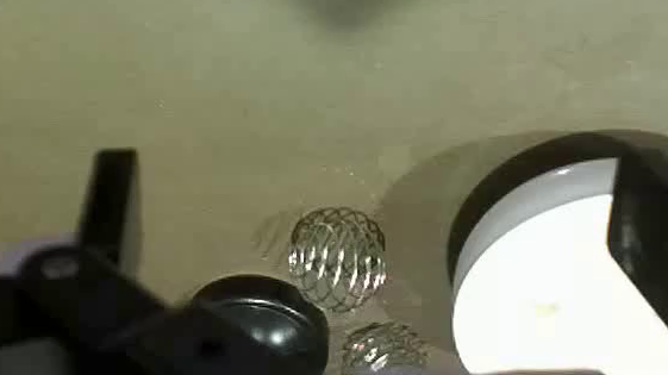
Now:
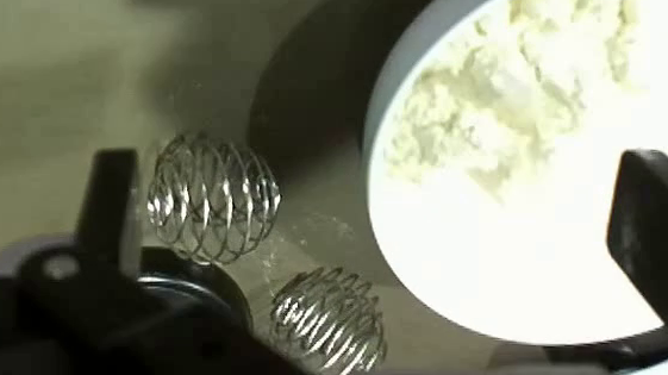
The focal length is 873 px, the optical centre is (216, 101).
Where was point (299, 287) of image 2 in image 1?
[370, 332]
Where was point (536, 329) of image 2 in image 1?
out of view
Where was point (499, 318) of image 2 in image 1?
out of view
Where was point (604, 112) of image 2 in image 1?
hidden
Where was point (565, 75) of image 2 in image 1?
hidden
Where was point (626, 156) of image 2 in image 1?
moved
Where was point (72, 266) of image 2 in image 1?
on the gripper
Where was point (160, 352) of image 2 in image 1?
on the gripper
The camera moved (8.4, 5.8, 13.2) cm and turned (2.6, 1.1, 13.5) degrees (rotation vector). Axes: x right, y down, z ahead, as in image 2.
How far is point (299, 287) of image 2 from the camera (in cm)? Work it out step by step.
Same point in image 1: (370, 332)
Lens distortion: small
Corrected for the turn = (370, 332) rotated by (-2.6, -1.1, -13.5) degrees = (409, 333)
Shift in x = 409 − 299 = 110 px
Pixels from centre = 409 − 216 = 193 px
Depth = (focal length × move right − pixels from centre × move ahead) ÷ shift = (873 × 8.4 − 193 × 13.2) ÷ 110 = (7333.2 − 2547.6) ÷ 110 = 4785.6 ÷ 110 = 43.5 cm
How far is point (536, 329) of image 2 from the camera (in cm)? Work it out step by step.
Same point in image 1: out of view, so can't triangulate
Depth ≈ 35.7 cm
